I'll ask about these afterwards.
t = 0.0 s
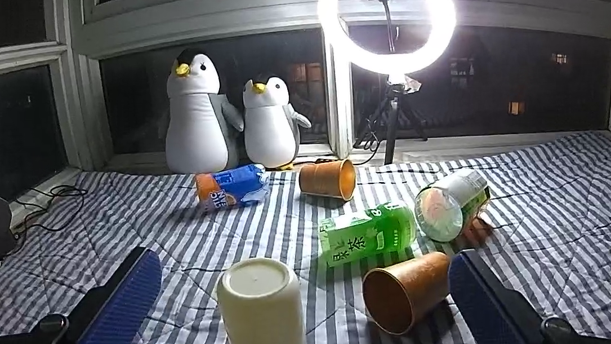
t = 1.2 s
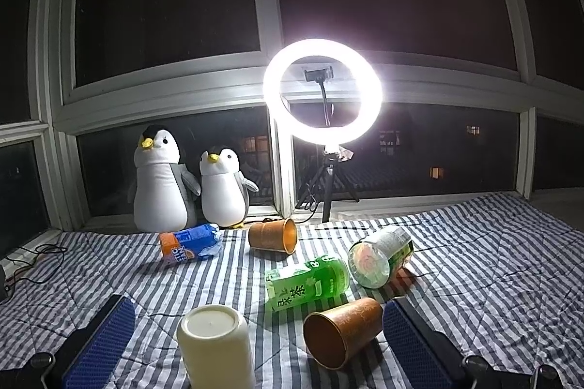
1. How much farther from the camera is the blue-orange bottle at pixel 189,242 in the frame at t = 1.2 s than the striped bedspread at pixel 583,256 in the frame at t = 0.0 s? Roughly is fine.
0.24 metres
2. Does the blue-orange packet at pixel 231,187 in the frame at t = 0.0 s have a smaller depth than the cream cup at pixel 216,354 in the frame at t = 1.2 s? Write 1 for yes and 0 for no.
0
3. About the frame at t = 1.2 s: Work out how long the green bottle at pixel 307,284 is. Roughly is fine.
Around 0.13 metres
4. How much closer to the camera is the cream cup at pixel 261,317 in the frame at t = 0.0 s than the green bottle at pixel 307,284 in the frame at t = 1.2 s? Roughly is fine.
0.17 metres
